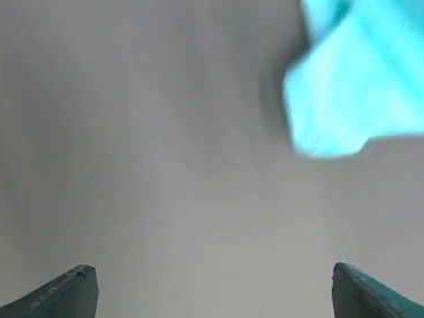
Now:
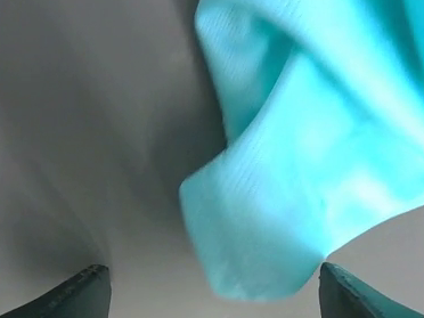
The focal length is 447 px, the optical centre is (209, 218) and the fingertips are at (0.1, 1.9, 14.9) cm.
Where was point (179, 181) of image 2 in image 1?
[282, 75]
